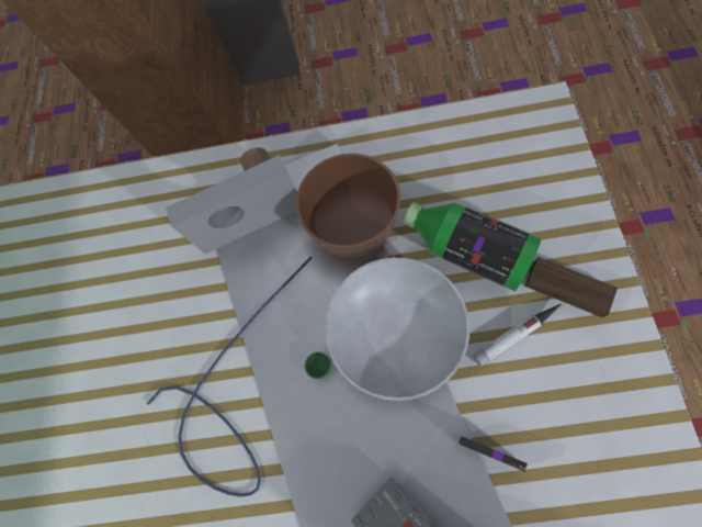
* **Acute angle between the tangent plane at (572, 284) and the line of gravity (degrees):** 90°
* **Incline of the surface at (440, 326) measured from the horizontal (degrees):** 31°
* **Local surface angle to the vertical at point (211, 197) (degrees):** 90°
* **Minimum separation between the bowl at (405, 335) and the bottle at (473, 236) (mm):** 20 millimetres
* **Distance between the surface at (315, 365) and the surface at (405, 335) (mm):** 116 millimetres
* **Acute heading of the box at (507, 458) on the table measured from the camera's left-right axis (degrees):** 22°
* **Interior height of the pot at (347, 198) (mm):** 55 millimetres
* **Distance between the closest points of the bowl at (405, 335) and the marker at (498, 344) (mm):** 24 millimetres
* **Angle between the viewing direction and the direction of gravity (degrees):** 21°
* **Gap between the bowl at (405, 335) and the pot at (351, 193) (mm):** 20 millimetres
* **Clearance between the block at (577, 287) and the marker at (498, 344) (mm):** 5 millimetres
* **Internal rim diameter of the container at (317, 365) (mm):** 28 millimetres
